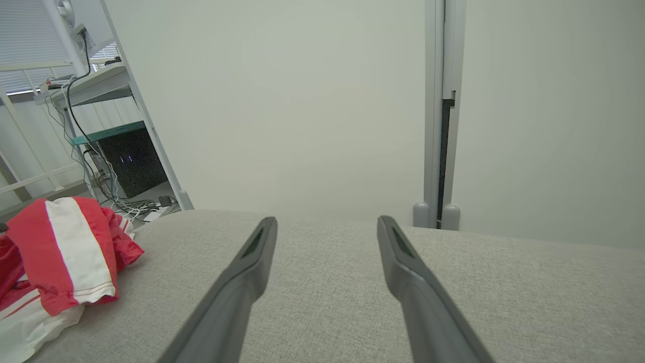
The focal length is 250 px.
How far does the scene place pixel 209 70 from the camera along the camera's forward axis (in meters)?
0.727

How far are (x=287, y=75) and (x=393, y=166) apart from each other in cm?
35.4

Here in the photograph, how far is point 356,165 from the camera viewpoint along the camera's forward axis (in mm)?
659

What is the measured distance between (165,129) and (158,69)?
0.213 metres

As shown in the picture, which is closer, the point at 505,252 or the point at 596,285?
the point at 596,285

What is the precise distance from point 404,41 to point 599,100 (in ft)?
1.167

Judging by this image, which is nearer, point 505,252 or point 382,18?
point 505,252

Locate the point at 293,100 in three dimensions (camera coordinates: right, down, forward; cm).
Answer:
(-7.4, -21.3, 65.7)

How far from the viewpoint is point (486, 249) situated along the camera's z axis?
275mm

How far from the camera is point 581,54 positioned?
0.391m

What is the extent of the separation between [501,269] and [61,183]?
279.8cm

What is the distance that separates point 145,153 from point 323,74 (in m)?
1.516

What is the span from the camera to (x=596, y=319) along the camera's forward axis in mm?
173

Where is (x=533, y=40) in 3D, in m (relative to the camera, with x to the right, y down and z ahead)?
(0.365, -0.243, 0.413)

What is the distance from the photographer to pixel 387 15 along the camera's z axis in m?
0.494

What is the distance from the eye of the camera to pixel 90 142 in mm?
1355

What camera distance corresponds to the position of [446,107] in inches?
20.82

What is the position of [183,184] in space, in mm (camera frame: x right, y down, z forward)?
(-563, 13, 1014)

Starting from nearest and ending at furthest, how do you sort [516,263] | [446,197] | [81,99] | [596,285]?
[596,285], [516,263], [446,197], [81,99]

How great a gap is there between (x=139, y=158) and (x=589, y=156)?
2.002m

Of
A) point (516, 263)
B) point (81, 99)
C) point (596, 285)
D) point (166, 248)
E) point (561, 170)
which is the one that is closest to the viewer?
point (596, 285)

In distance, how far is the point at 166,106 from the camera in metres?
0.867

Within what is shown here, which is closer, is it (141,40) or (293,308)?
(293,308)
